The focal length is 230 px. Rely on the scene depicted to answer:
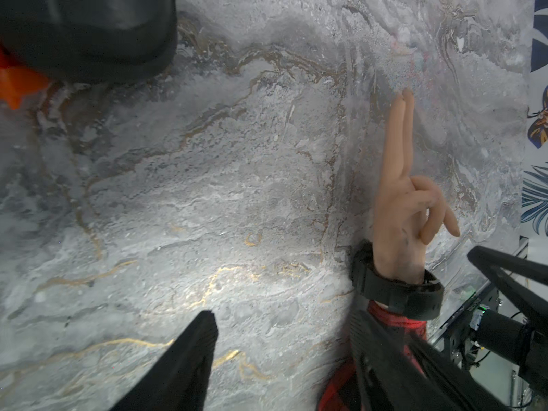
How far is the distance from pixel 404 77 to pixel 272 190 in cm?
19.7

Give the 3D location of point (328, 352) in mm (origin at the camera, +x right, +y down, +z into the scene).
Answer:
(58, 144, 246)

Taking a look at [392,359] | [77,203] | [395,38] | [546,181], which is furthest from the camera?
[546,181]

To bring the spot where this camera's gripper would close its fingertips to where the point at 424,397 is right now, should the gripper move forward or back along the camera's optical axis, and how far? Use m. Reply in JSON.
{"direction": "back", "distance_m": 0.042}

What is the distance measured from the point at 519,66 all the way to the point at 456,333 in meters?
0.46

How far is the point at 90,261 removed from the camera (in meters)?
0.14

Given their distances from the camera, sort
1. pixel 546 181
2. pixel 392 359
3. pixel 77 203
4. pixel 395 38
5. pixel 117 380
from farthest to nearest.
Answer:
pixel 546 181, pixel 395 38, pixel 117 380, pixel 77 203, pixel 392 359

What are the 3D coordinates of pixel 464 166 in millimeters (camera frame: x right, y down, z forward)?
(293, -56, 337)

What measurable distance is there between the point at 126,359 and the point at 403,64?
343 mm

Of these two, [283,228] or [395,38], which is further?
[395,38]

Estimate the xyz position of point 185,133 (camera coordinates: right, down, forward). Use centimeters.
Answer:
(-5.7, -4.4, 15.0)

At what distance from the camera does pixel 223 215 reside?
170 millimetres

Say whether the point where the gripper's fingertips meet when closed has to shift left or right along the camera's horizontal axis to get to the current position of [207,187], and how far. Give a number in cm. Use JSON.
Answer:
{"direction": "left", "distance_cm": 5.0}

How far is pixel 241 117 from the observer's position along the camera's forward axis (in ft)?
0.54

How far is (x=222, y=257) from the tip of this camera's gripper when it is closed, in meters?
0.09

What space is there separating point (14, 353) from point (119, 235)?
71mm

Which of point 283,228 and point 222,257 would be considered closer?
point 222,257

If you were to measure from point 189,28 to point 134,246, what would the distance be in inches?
5.15

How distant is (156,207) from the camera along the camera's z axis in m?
0.15

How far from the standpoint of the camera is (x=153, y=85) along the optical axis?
0.14 m

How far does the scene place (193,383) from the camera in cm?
8.2

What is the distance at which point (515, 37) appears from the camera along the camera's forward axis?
0.37m

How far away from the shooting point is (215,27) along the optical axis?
0.484ft

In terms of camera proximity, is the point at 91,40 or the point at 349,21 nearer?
the point at 91,40

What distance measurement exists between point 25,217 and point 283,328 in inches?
7.44

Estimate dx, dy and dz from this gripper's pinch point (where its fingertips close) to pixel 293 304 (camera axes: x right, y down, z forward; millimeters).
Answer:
(13, 38, 116)

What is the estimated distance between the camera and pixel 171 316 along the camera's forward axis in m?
0.16
